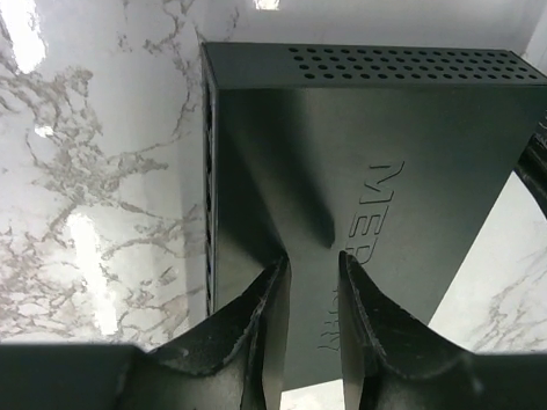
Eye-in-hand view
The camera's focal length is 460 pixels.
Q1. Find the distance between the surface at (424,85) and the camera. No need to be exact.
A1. 5 in.

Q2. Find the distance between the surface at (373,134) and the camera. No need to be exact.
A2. 5 in.

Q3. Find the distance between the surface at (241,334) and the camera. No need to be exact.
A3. 3 in.

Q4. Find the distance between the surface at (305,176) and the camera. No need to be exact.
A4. 5 in.

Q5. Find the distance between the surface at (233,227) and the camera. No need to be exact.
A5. 5 in.

